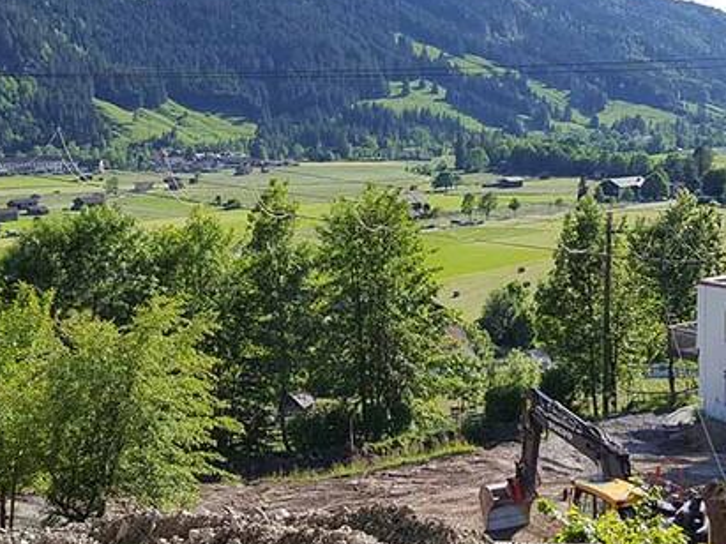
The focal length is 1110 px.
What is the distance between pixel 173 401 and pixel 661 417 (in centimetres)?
2149

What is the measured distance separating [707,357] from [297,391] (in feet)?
53.2

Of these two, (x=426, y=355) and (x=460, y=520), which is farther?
(x=426, y=355)

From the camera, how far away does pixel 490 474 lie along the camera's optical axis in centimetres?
3148

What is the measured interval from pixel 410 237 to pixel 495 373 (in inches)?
482

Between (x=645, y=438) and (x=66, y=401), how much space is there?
777 inches

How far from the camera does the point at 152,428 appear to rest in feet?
65.0

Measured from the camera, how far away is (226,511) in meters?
12.3

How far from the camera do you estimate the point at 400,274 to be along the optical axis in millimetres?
40747

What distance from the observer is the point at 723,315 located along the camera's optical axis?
33034mm

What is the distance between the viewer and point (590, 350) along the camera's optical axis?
43.0 meters

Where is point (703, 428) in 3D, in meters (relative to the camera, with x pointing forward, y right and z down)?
(31.55, 9.54, 4.37)

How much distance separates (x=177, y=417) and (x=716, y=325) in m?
18.8

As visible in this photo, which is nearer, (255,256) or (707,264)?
(255,256)

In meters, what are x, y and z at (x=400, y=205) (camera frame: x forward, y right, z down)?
(41.78, 1.38, -2.50)

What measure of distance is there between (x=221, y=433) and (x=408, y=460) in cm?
860

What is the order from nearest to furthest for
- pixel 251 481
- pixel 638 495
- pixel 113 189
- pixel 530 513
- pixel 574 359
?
pixel 638 495 < pixel 530 513 < pixel 251 481 < pixel 574 359 < pixel 113 189

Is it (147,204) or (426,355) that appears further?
(147,204)

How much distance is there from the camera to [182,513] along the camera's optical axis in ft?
39.8

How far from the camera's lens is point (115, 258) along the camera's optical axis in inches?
1616

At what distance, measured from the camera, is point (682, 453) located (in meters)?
31.6

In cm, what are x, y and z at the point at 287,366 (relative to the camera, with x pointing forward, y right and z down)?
(4171, -285, 352)

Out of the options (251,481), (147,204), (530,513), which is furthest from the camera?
(147,204)
